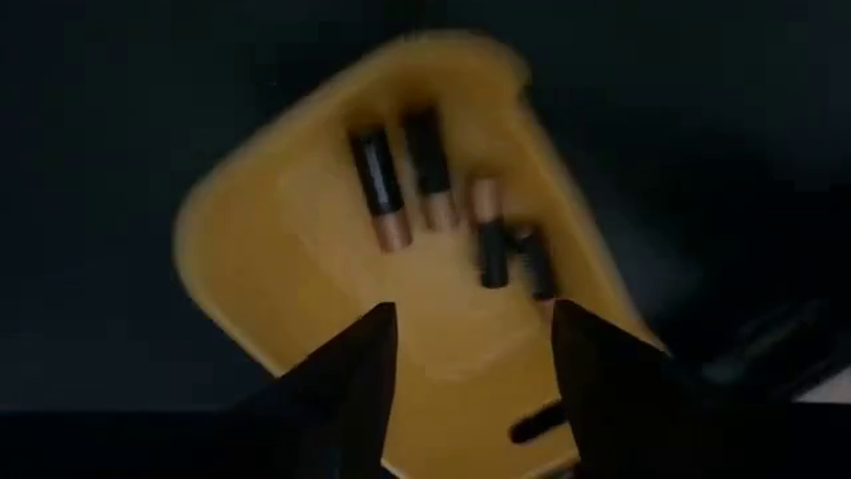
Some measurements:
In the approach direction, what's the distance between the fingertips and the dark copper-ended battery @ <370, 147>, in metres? 0.059 metres
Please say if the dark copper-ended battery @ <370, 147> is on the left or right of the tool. left
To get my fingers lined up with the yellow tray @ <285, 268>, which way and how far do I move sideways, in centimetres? left 6.7 centimetres
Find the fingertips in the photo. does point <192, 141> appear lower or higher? higher
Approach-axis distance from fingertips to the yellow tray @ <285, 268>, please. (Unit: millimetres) 57 millimetres
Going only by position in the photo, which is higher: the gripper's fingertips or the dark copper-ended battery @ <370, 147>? the dark copper-ended battery @ <370, 147>
